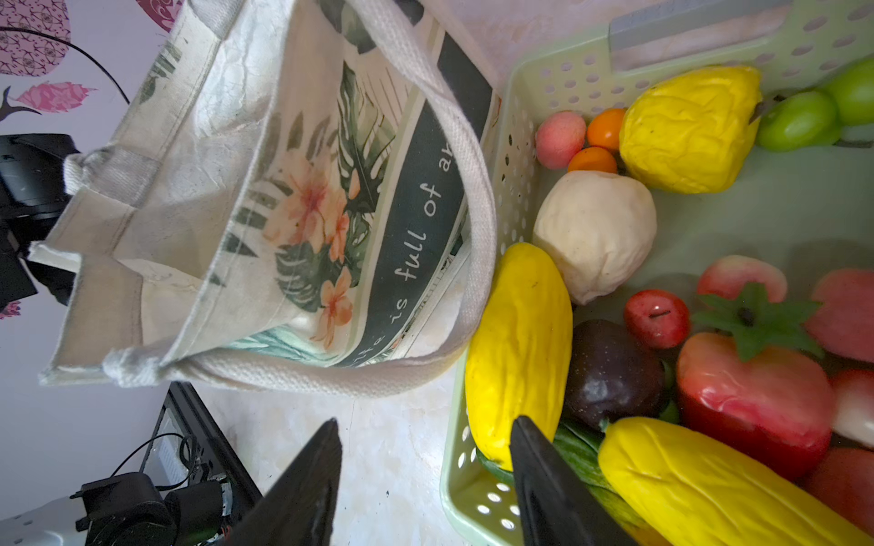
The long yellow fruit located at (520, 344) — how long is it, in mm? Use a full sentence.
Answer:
At its longest, the long yellow fruit located at (520, 344) measures roughly 118 mm.
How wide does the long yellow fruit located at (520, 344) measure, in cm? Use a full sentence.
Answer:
The long yellow fruit located at (520, 344) measures 5.4 cm across.
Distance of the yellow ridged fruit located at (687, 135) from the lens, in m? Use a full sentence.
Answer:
The distance between the lens and the yellow ridged fruit located at (687, 135) is 0.172 m.
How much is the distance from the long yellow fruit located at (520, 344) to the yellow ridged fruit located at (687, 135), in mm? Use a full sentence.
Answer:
The real-world distance between the long yellow fruit located at (520, 344) and the yellow ridged fruit located at (687, 135) is approximately 146 mm.
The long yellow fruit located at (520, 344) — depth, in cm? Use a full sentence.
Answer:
Measured from the camera, the long yellow fruit located at (520, 344) is 16.1 cm away.
